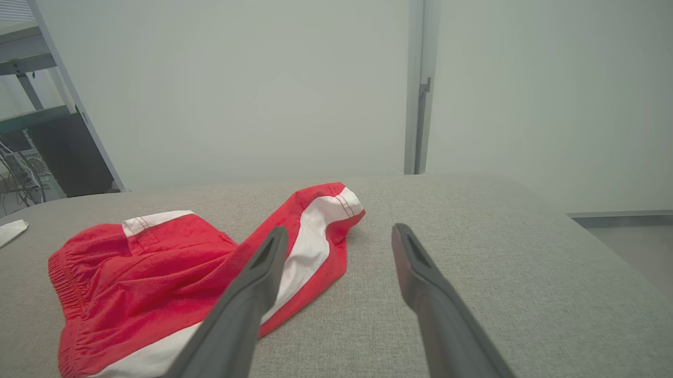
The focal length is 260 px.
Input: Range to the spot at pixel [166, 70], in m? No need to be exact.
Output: 0.70 m
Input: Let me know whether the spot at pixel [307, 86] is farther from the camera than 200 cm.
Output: no
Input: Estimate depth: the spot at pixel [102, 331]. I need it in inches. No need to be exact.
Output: 8 in
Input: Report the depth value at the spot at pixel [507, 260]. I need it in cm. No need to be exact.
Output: 27 cm
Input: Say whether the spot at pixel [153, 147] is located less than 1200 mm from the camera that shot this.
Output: yes
